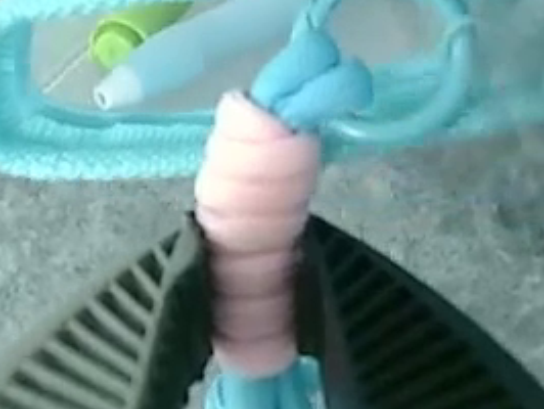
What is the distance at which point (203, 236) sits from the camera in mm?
126

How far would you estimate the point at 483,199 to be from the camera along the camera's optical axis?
261 millimetres

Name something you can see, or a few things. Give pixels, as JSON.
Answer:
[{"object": "pen", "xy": [148, 60]}]

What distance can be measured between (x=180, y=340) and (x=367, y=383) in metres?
0.02

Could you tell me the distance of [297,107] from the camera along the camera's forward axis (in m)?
0.12

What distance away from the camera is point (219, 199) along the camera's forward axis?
0.12m

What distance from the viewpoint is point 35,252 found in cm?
31.2

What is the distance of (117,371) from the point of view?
0.10 m

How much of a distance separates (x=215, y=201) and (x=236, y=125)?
0.01m

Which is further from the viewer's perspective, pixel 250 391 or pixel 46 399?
pixel 250 391

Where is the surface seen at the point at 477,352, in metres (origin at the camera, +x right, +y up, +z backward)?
(0.022, -0.016, -0.100)

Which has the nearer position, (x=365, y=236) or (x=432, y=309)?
(x=432, y=309)

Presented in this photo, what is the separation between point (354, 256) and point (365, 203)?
0.511 feet

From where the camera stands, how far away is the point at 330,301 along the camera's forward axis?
0.11 m

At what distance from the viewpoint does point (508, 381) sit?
9.5 centimetres

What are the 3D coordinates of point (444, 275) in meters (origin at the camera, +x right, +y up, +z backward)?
(0.049, -0.020, -0.265)
